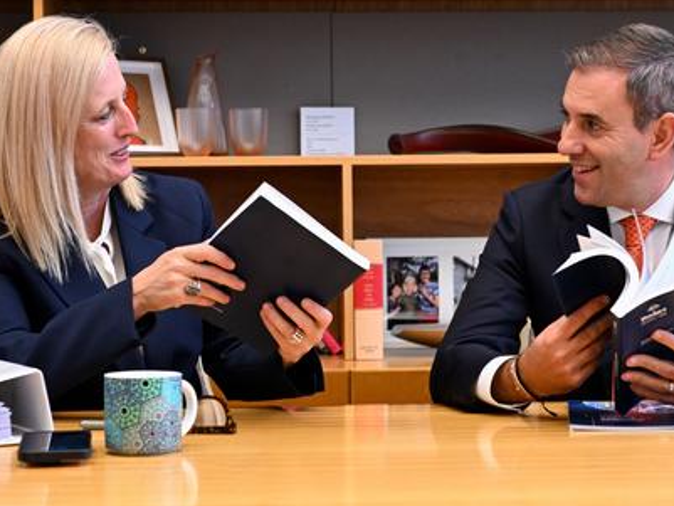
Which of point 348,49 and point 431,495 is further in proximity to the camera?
point 348,49

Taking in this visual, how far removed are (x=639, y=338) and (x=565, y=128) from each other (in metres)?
0.71

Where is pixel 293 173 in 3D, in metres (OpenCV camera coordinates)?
(-0.11, -0.20, 3.57)

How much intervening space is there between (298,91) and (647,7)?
0.92m

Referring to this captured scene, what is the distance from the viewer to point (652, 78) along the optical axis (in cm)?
237

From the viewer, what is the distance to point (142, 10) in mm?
3560

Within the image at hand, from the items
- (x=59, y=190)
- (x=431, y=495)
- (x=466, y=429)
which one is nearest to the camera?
(x=431, y=495)

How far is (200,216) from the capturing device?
2373 mm

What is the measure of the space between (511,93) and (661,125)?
4.00 ft

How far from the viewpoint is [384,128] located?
11.7ft

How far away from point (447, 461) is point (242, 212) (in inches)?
16.9

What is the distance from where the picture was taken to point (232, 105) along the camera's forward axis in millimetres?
3565

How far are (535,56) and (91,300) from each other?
190 cm

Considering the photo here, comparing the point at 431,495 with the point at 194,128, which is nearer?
the point at 431,495

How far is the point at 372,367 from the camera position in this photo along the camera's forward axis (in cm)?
311

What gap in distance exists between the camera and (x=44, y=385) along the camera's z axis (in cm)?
180

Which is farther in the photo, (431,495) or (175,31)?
(175,31)

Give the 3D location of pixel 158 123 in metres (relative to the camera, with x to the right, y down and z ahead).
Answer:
(-0.43, -0.32, 3.45)

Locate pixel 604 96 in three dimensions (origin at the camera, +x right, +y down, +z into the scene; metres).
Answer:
(0.45, -0.26, 2.36)

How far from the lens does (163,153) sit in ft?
11.2

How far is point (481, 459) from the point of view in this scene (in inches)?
59.6

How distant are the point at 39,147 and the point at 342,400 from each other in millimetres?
1136

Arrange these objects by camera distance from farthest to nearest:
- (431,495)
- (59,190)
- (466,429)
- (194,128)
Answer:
(194,128) → (59,190) → (466,429) → (431,495)
